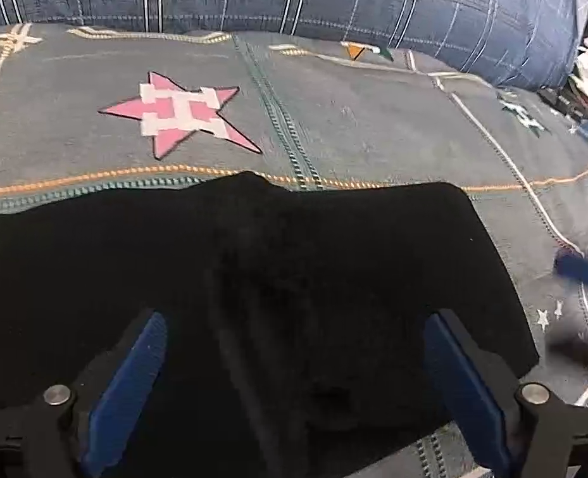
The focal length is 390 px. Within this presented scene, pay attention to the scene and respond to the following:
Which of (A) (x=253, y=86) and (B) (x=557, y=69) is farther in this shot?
(B) (x=557, y=69)

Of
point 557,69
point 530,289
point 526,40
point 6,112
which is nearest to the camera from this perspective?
point 6,112

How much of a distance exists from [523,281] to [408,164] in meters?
0.130

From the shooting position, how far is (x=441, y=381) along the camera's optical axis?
0.312 feet

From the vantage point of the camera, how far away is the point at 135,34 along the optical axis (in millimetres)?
323

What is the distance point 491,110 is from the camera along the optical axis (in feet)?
1.434

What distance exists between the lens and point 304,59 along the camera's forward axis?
36.0cm

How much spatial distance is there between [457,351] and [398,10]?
478 mm

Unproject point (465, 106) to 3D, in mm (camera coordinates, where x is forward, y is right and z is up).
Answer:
(411, 204, 153)

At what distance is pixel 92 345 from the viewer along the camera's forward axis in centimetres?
13.6

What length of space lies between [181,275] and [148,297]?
0.058 feet

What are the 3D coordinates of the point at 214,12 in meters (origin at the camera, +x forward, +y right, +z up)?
(0.363, -0.086, 0.241)

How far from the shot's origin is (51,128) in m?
0.212

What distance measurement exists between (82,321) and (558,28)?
0.845 metres

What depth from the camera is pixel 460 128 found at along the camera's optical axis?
36.9 cm

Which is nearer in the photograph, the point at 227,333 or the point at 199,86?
the point at 227,333

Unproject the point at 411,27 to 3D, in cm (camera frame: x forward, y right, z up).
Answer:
(45.5, 15.9, 28.3)

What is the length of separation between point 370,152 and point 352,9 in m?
0.248

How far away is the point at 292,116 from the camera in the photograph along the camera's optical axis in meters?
0.284

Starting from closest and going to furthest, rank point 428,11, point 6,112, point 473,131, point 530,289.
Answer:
1. point 6,112
2. point 530,289
3. point 473,131
4. point 428,11

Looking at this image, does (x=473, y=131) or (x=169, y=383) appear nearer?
(x=169, y=383)

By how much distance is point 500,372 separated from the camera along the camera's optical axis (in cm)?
7.9

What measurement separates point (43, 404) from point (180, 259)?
4.09 inches
